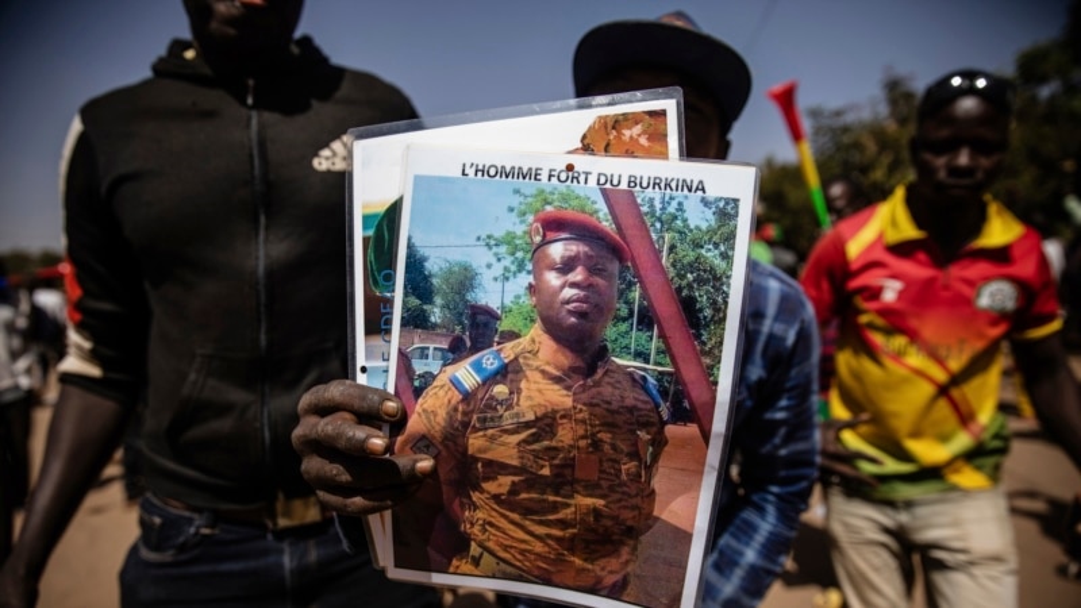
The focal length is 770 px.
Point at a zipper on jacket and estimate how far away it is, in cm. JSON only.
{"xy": [261, 269], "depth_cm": 103.0}
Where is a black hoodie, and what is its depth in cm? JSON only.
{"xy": [215, 261], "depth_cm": 103.3}
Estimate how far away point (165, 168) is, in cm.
103.1
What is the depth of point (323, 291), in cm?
105.7
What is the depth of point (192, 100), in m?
1.06
